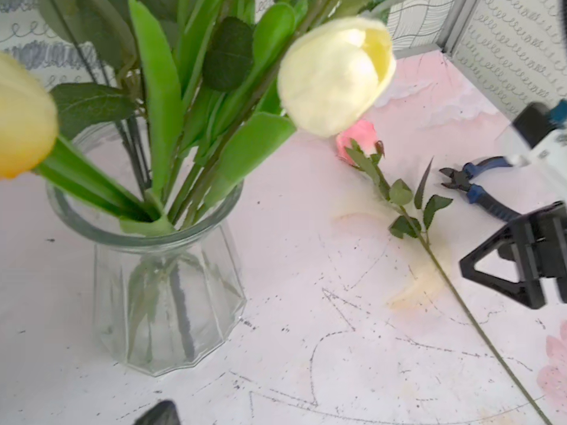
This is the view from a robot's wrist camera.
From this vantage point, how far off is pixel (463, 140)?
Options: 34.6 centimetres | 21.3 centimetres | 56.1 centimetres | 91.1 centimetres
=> 56.1 centimetres
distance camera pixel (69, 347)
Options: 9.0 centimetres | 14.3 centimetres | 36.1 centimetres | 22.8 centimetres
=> 36.1 centimetres
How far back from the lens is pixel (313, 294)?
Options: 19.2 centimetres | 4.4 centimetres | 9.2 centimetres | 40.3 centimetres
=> 40.3 centimetres
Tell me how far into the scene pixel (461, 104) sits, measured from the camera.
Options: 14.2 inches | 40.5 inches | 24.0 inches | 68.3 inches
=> 24.0 inches
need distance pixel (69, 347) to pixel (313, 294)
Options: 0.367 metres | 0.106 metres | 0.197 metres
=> 0.197 metres
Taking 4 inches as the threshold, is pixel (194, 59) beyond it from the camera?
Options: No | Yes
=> Yes
